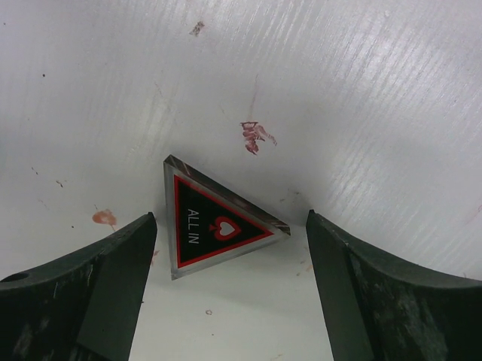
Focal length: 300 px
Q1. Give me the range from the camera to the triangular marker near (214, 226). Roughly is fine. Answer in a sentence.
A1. The camera is separated from the triangular marker near (214, 226) by 6 inches.

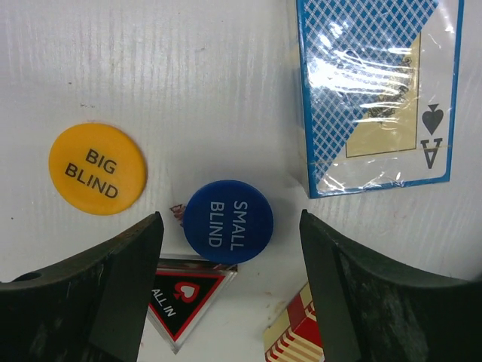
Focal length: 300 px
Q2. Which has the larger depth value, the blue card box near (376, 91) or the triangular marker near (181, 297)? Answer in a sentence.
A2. Of the blue card box near (376, 91) and the triangular marker near (181, 297), the one farther from the camera is the triangular marker.

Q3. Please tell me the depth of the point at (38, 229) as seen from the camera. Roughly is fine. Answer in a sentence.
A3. The camera is separated from the point at (38, 229) by 6 inches.

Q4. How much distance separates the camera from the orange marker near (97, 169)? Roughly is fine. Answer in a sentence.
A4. The orange marker near (97, 169) lies at roughly 6 inches from the camera.

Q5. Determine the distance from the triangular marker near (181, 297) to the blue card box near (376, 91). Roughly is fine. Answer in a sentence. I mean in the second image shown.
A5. The actual distance between the triangular marker near (181, 297) and the blue card box near (376, 91) is close to 6 inches.

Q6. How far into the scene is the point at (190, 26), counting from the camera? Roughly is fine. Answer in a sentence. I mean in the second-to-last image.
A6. The point at (190, 26) has a depth from the camera of 5 inches.

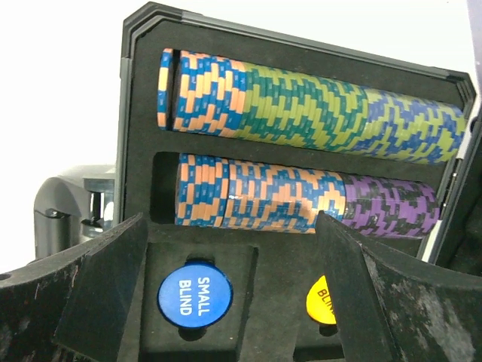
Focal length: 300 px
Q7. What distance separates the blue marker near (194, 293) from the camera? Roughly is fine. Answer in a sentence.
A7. Seen from the camera, the blue marker near (194, 293) lies at a depth of 8 inches.

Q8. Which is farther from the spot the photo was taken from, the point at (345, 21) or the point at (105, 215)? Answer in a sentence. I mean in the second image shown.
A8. For the point at (345, 21) versus the point at (105, 215), the deeper object is the point at (105, 215).

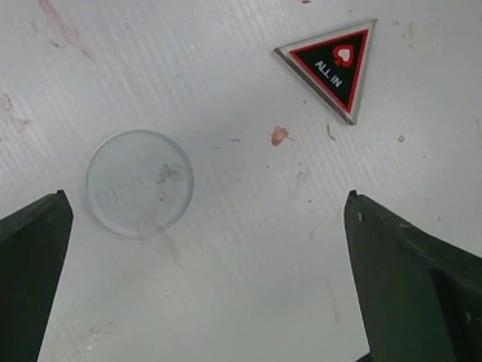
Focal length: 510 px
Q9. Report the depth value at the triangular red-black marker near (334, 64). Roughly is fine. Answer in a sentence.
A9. The camera sees the triangular red-black marker near (334, 64) at a depth of 13 inches.

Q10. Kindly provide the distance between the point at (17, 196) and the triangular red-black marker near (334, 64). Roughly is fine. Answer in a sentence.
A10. Measured in 3D, the distance from the point at (17, 196) to the triangular red-black marker near (334, 64) is 8 inches.

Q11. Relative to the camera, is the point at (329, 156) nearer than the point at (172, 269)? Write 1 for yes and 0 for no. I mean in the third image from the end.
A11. 1

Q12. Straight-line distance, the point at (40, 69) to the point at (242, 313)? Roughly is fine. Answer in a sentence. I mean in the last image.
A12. The Euclidean distance from the point at (40, 69) to the point at (242, 313) measures 8 inches.

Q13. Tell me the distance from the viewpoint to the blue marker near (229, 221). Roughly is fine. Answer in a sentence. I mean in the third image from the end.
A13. The depth of the blue marker near (229, 221) is 6 inches.

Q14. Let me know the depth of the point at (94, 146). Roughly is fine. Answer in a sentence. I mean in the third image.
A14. In camera coordinates, the point at (94, 146) has a depth of 8 inches.

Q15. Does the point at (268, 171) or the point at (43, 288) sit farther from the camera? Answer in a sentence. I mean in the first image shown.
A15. From the camera's viewpoint, the farther of the point at (268, 171) and the point at (43, 288) is the point at (268, 171).

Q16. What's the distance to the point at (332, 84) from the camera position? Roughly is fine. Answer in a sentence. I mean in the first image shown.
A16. The point at (332, 84) sits 5 inches from the camera.

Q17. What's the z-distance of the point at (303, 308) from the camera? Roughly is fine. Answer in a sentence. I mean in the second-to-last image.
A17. Seen from the camera, the point at (303, 308) lies at a depth of 8 inches.

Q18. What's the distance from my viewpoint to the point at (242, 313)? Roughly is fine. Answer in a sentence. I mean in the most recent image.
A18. Looking through the camera, the point at (242, 313) is about 13 inches away.

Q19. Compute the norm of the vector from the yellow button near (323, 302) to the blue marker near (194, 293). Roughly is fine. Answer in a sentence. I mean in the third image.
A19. Measured point to point, the yellow button near (323, 302) and the blue marker near (194, 293) are 4 inches apart.

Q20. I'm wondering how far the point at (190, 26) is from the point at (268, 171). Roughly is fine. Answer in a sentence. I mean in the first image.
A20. The real-world distance between the point at (268, 171) and the point at (190, 26) is approximately 3 inches.

